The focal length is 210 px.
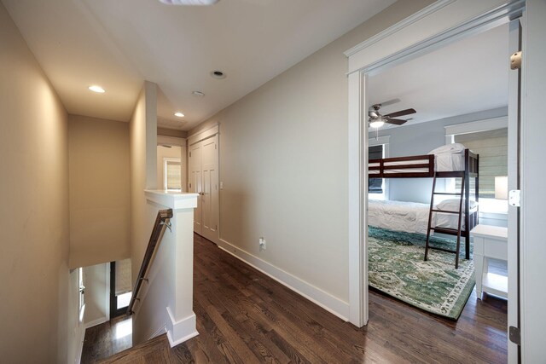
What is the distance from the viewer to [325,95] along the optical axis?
187 centimetres

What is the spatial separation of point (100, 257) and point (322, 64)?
16.3 feet

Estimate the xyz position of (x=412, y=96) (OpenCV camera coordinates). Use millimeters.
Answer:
(2211, -1352, 3289)

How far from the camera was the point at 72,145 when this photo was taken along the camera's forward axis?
3713mm

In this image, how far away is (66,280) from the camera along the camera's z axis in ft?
10.7

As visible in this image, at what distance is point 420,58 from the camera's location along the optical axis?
225 centimetres

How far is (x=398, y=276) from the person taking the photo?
8.10ft

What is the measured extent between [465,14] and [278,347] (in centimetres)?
234

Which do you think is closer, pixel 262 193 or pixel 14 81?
pixel 14 81

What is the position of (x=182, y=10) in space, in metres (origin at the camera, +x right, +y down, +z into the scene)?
(-0.63, -1.19, 1.44)

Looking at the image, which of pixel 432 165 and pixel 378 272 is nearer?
pixel 378 272

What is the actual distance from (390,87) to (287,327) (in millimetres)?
3222

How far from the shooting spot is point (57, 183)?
2.83 meters

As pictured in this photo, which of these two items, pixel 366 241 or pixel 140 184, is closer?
pixel 366 241

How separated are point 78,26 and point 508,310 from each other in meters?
3.32

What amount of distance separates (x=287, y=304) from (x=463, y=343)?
1302 mm

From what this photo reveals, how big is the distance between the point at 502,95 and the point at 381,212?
2.63 m

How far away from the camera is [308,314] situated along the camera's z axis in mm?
1801

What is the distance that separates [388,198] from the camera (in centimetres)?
551

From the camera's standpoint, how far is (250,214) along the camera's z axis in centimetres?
289

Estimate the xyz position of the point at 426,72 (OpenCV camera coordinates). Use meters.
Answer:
(1.89, -1.35, 2.56)

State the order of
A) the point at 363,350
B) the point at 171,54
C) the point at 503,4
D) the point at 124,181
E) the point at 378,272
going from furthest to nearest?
the point at 124,181 → the point at 378,272 → the point at 171,54 → the point at 363,350 → the point at 503,4

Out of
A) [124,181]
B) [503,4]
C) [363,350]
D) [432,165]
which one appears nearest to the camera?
[503,4]
